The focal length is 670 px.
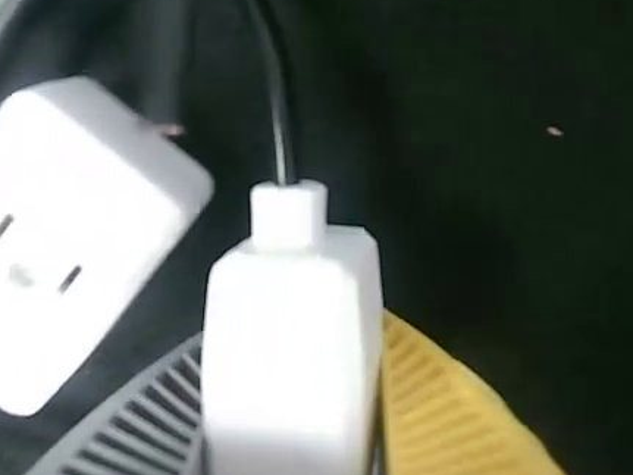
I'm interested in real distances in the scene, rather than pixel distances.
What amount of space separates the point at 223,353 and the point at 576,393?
0.226 ft

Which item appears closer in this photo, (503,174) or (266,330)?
(266,330)

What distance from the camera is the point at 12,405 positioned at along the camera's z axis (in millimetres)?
107

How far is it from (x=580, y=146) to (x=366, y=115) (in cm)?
3.5

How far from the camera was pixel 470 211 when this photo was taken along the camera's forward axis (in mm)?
113

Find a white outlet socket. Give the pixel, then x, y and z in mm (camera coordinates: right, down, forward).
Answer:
[290,386], at (-3, 19, 88)

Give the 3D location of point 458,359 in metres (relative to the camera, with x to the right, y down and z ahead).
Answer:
(0.026, 0.022, 0.121)

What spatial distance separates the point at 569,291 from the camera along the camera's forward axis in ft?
0.383

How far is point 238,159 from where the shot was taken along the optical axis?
0.112 m

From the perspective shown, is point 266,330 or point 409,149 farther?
point 409,149

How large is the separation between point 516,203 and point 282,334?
49 millimetres

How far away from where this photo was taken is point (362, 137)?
110 mm

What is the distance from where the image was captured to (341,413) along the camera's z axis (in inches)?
3.44

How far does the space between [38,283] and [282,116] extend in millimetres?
43

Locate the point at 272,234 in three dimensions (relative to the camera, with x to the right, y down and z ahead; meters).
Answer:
(-0.006, 0.000, 0.092)

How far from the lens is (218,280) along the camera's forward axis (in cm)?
9.0

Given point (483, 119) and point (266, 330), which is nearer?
point (266, 330)

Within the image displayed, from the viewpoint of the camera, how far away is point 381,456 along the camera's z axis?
0.317 feet
